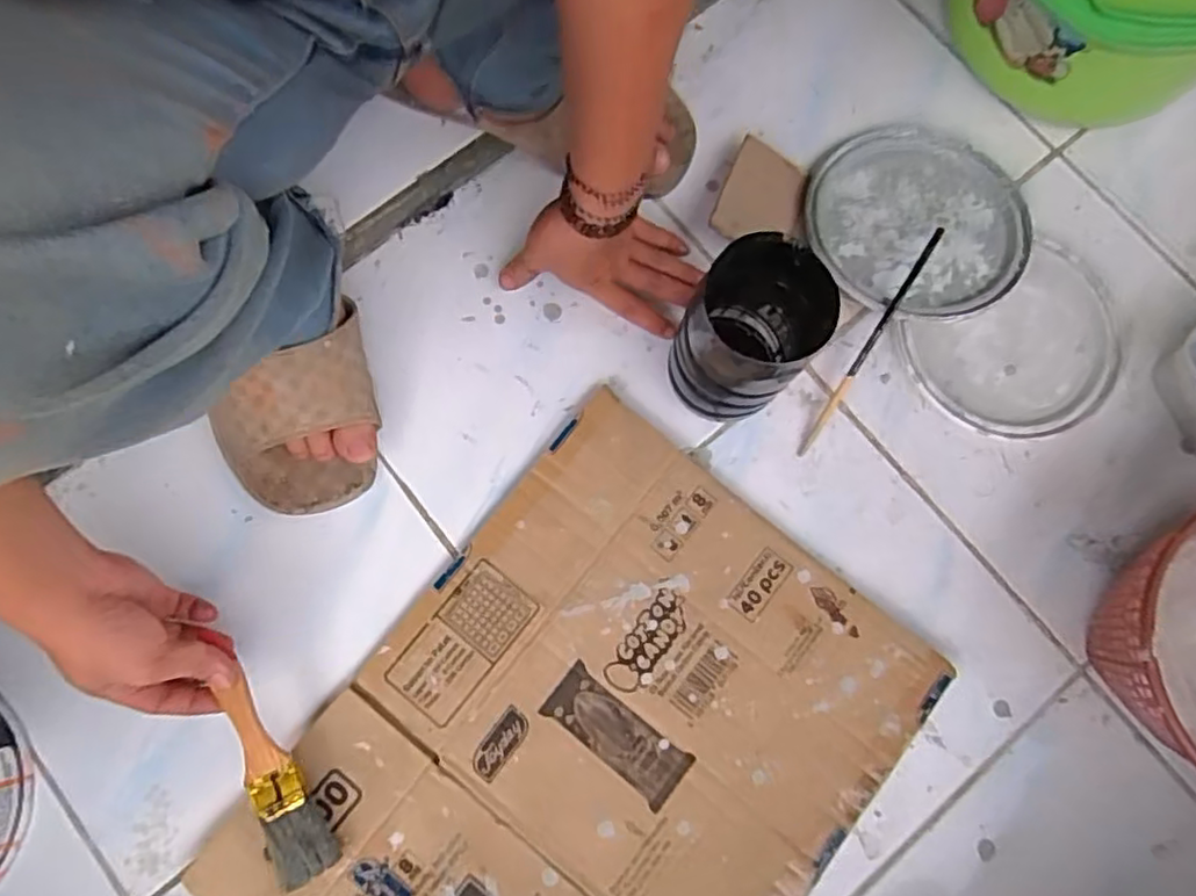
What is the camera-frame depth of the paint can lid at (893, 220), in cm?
59.6
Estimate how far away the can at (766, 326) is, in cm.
50.8
